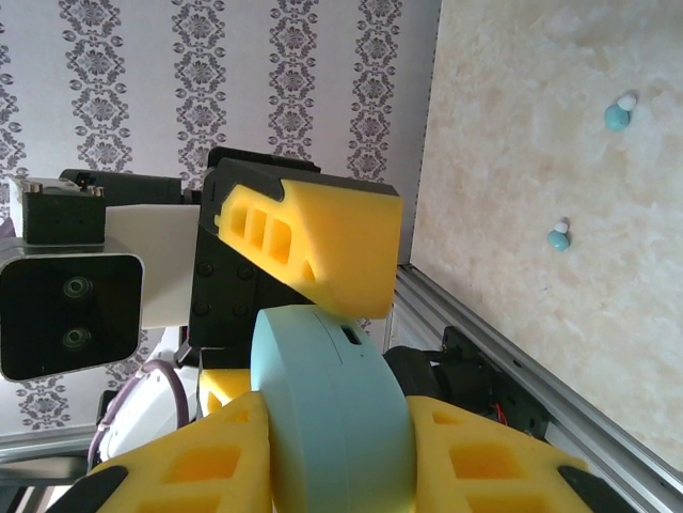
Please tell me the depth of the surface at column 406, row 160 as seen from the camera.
73.7 centimetres
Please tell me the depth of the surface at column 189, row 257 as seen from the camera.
17.1 centimetres
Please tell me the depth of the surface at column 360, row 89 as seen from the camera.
67.8 centimetres
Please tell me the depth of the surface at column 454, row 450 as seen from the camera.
6.9 centimetres
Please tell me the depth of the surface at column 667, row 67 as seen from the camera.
30.2 centimetres
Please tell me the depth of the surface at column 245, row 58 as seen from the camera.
61.9 centimetres
